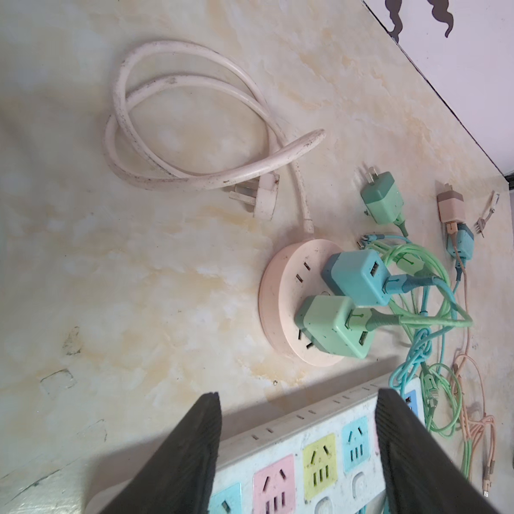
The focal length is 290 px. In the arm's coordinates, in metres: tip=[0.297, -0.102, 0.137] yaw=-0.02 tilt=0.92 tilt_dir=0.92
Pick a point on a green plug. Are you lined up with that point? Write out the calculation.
Green plug: at (382, 197)
Where the gripper would land if lowered vertically: (175, 362)
Error right in the picture ≈ 0.206 m
Error up in the picture ≈ 0.152 m
Picture right, in the arm's axes = (cos(yaw), sin(yaw)) = (cos(-0.02), sin(-0.02)) = (1.000, -0.020)
Picture up, in the arm's axes = (-sin(yaw), cos(yaw)) = (0.020, 1.000)
Move = error right × picture right + error up × picture up = 0.206 × (1.000, -0.020) + 0.152 × (0.020, 1.000) = (0.209, 0.148) m
Goal = tip + move = (0.297, -0.102) + (0.209, 0.148) = (0.506, 0.046) m
Distance to move = √(0.209² + 0.148²) = 0.256 m
Lined up (within 0.02 m)? 0.256 ≥ 0.02, so no
